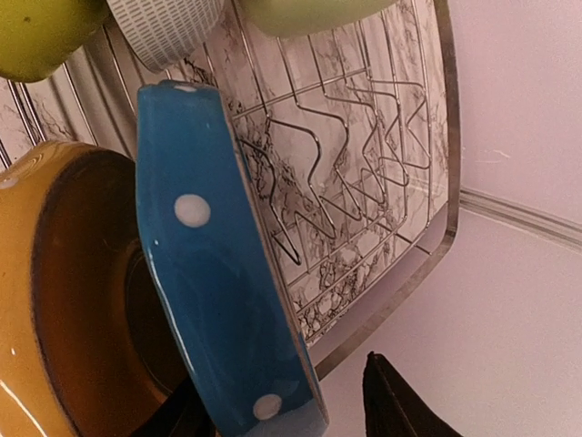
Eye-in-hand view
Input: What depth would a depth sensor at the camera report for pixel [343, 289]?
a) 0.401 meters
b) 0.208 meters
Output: a) 0.401 meters
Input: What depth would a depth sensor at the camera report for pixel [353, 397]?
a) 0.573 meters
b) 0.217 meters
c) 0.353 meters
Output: c) 0.353 meters
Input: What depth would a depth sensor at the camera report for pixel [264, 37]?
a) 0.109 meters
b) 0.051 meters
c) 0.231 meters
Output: c) 0.231 meters
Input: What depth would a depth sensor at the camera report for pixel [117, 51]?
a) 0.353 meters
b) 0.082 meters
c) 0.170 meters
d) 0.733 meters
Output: c) 0.170 meters
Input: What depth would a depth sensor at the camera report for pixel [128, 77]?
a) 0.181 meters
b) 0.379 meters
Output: a) 0.181 meters
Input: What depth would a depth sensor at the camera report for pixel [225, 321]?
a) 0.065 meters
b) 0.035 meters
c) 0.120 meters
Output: a) 0.065 meters
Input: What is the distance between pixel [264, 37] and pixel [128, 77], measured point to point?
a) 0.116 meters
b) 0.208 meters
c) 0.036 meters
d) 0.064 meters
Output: a) 0.116 meters
